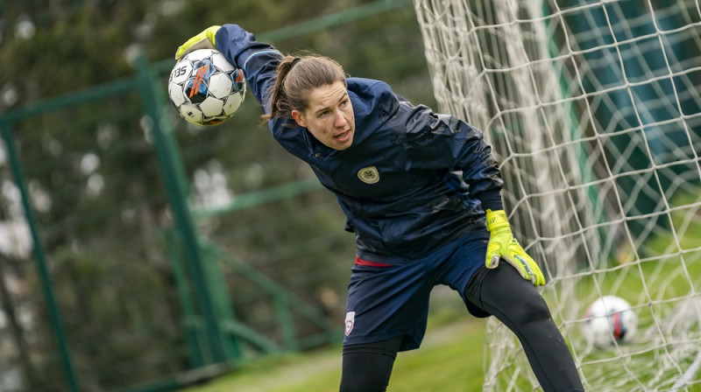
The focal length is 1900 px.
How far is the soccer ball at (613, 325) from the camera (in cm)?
1083.6
